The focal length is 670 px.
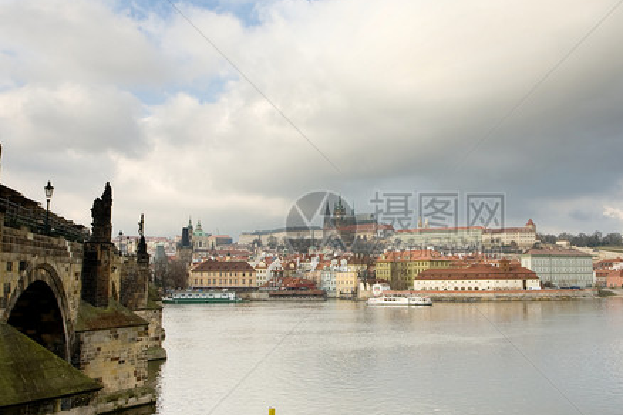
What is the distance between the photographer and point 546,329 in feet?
190

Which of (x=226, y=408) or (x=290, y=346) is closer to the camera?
(x=226, y=408)

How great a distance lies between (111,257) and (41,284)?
7.28 meters

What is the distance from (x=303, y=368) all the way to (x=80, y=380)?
25.0 meters

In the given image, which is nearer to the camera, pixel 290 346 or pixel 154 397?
pixel 154 397

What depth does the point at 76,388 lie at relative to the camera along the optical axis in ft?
36.2

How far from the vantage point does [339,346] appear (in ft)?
154

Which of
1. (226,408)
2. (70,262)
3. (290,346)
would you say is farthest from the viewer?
(290,346)

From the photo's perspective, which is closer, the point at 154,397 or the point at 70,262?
the point at 70,262

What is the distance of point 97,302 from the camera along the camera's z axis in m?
25.1

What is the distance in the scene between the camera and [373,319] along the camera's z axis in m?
77.1

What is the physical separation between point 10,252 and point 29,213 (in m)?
6.67

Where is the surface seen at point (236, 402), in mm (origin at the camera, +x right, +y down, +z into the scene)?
(-2787, 7567, 26171)

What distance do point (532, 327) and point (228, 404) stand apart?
41872 mm

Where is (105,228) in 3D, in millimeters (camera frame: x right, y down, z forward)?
(-7556, 813, 26258)

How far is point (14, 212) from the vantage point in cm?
1839

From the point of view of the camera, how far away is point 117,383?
24.6 meters

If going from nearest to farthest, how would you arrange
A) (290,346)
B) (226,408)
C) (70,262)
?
(70,262) < (226,408) < (290,346)

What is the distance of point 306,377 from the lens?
32.5 metres

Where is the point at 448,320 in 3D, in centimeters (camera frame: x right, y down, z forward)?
(1544, 1268, 7320)

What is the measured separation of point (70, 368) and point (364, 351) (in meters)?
33.2

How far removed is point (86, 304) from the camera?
24627 mm

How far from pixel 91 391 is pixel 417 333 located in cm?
4826
